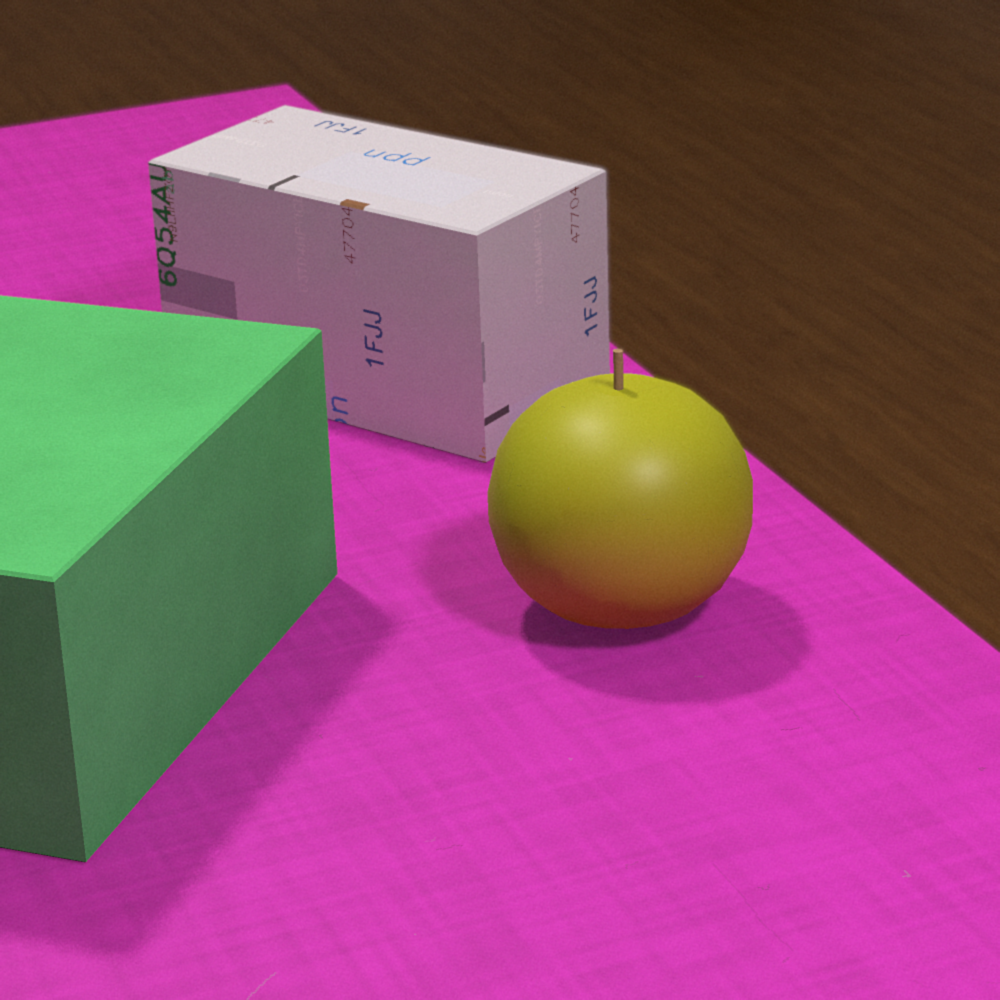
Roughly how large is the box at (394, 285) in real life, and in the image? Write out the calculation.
Actual size ~ 14.1 cm
Edges: (155, 238), (608, 328)
Apparent size = sqrt((608 - 155)**2 + (328 - 238)**2) = 462 px
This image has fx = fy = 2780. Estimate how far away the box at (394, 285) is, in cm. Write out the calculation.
Distance = focal length * actual size / apparent size = 2780 * 14.1 / 462 = 84.8 cm
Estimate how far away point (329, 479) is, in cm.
72.9
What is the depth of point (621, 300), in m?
2.801
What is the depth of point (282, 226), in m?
0.817
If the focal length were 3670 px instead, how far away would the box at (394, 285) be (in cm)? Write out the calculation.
Distance = focal length * actual size / apparent size = 3670 * 14.1 / 462 = 112.0 cm
